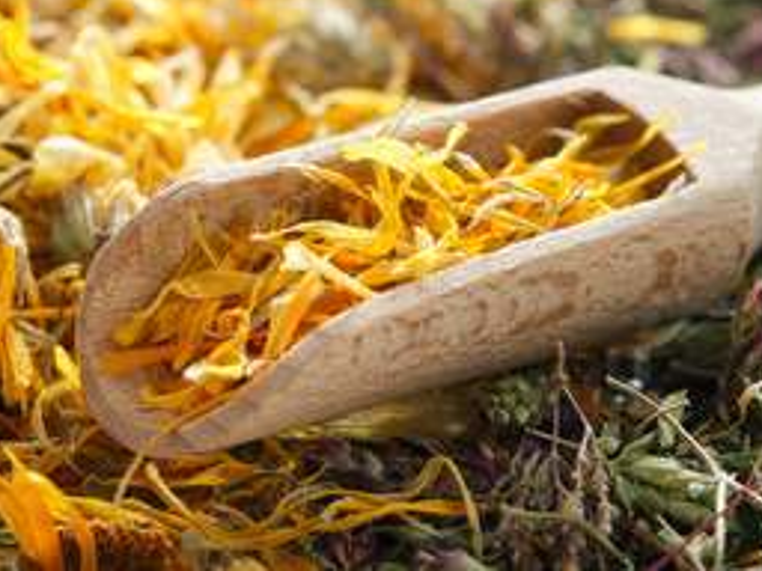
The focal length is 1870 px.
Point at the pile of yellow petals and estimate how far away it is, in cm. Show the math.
Location: (367, 245)
Opposite edges: (105, 364), (659, 126)
Size in pixels = √((659 - 105)² + (364 - 126)²) = 603 px
Physical size ≈ 5.4 cm
Distance from the camera = focal length × physical size / size in pixels = 1870 × 5.4 / 603 = 16.7 cm
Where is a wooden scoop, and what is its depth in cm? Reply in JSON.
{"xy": [605, 260], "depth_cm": 16.6}
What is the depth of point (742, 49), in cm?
22.2
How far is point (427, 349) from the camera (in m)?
0.160
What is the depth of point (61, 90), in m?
0.187
